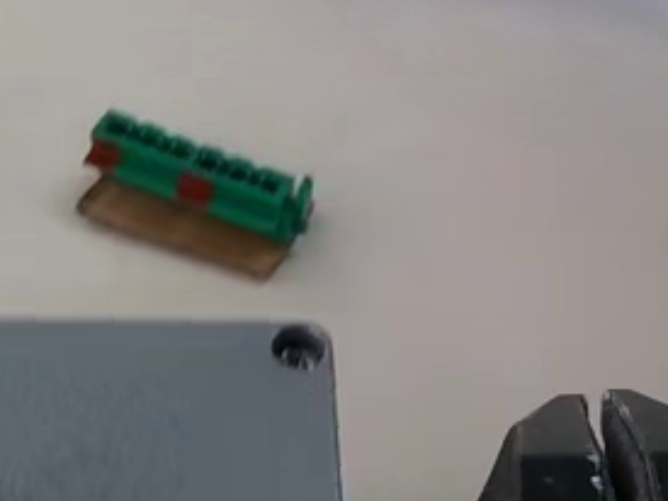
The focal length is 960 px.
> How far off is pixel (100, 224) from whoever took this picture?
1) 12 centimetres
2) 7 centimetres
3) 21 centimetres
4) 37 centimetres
3) 21 centimetres
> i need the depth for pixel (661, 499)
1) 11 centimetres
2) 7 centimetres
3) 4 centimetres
2) 7 centimetres
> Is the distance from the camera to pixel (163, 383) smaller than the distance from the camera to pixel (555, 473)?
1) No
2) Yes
1) No
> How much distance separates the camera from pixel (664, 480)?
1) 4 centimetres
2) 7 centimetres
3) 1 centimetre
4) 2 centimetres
2) 7 centimetres
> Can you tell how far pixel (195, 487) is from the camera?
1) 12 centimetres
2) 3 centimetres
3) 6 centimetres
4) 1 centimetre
1) 12 centimetres
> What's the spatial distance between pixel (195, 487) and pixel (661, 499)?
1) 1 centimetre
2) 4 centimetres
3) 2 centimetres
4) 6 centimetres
4) 6 centimetres
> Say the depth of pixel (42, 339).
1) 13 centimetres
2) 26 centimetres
1) 13 centimetres
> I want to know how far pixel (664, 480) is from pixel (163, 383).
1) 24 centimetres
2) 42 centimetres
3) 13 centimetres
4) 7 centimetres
4) 7 centimetres
